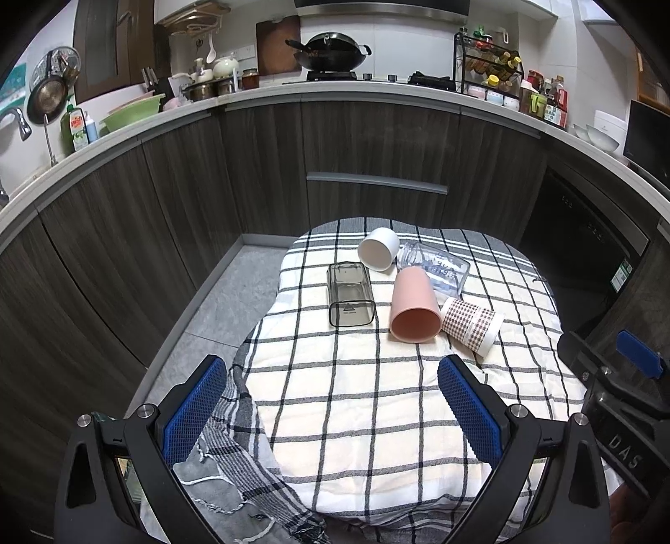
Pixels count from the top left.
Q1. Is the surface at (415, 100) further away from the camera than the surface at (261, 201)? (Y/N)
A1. N

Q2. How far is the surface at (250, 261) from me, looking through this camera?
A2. about 130.7 centimetres

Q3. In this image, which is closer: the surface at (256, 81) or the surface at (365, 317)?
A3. the surface at (365, 317)

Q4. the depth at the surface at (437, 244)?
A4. about 54.6 centimetres

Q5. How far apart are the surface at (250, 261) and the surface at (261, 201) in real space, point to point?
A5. about 33.1 centimetres

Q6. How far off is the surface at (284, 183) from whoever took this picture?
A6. about 107.3 centimetres

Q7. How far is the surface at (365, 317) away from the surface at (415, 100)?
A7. about 81.5 centimetres

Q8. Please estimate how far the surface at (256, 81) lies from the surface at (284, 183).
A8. about 75.3 centimetres

